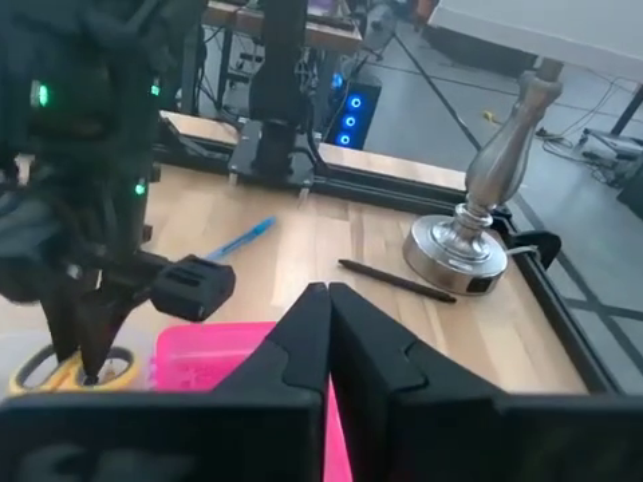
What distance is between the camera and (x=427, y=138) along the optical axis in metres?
3.43

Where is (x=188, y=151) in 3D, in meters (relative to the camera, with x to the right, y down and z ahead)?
(-0.197, -0.131, 0.625)

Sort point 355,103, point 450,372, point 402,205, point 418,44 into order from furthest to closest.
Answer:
point 418,44 → point 355,103 → point 402,205 → point 450,372

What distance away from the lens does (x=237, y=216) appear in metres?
0.57

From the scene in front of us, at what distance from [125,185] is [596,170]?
4.53 meters

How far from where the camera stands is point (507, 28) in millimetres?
365

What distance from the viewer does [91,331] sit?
254mm

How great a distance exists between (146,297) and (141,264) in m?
0.02

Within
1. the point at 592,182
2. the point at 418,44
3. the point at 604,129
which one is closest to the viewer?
the point at 592,182

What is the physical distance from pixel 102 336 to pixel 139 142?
0.12m

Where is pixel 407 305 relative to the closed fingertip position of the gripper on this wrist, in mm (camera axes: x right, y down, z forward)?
(96, 56, 396)

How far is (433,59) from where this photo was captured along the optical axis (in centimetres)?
509.7

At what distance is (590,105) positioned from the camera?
15.059 feet

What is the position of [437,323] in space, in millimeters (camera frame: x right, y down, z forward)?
(128, 92, 496)

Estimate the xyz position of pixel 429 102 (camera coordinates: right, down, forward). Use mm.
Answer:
(1023, -1329, 4244)

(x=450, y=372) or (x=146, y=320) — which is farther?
(x=146, y=320)

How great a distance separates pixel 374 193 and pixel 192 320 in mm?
474

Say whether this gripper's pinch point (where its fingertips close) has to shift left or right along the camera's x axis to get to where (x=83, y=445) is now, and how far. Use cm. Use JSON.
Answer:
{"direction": "left", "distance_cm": 2.0}

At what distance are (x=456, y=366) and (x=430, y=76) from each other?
520.1 centimetres

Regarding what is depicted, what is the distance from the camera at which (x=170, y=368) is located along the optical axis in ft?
1.17

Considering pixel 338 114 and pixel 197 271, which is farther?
pixel 338 114

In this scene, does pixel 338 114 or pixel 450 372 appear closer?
pixel 450 372

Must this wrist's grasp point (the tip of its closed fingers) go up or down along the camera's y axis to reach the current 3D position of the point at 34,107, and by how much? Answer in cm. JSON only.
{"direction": "up", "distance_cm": 7.4}

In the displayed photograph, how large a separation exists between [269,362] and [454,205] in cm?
67.4

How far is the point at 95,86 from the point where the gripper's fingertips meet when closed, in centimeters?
16.5

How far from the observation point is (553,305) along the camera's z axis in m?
0.55

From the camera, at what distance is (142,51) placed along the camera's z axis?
0.21 meters
